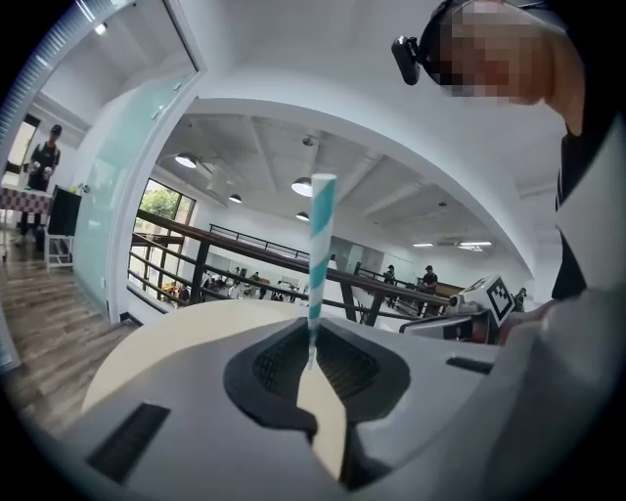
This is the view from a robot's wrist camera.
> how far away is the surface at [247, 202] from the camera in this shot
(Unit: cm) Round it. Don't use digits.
Six hundred twenty centimetres
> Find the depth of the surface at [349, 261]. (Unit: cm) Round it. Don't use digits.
Six hundred ninety-eight centimetres
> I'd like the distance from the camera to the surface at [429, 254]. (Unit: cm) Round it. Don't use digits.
Six hundred fifty-two centimetres
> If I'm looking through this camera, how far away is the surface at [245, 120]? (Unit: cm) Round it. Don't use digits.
Two hundred thirty-four centimetres
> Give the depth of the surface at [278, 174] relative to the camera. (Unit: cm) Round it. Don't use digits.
Four hundred ninety-three centimetres
